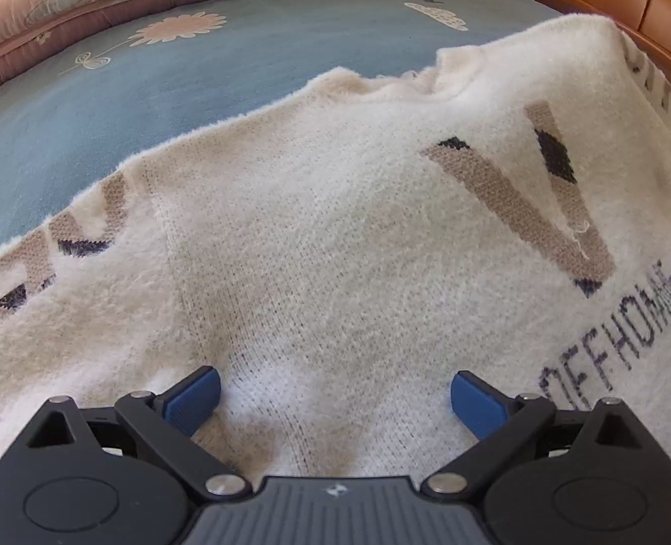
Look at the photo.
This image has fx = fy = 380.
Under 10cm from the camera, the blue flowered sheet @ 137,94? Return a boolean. false
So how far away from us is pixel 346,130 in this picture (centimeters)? 22.9cm
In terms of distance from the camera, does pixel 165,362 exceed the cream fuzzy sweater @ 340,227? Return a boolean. false
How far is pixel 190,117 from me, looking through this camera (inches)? 10.9in
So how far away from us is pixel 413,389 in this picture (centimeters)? 14.9cm
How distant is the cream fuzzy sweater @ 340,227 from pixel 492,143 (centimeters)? 10.7cm
